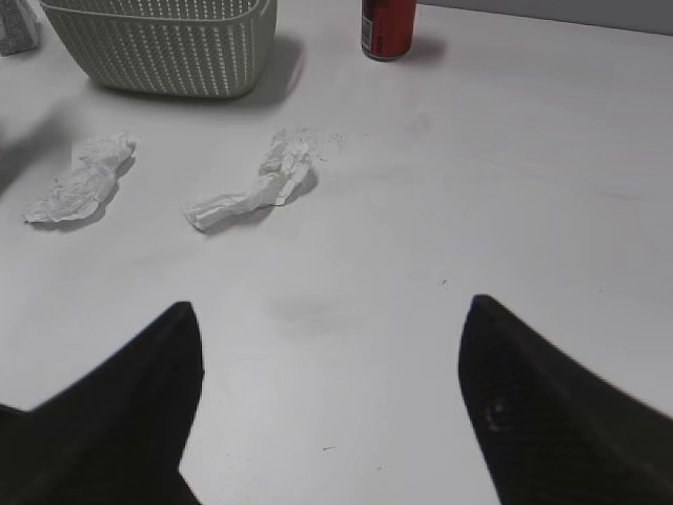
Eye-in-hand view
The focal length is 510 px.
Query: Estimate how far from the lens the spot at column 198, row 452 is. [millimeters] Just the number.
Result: 308
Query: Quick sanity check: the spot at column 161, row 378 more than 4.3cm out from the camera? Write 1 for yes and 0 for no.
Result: 1
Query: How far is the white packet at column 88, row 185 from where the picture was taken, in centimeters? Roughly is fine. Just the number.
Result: 42
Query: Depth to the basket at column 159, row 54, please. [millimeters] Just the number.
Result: 473
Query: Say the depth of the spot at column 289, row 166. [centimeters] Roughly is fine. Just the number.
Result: 44
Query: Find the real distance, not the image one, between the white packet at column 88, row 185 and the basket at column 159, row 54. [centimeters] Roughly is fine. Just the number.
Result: 14
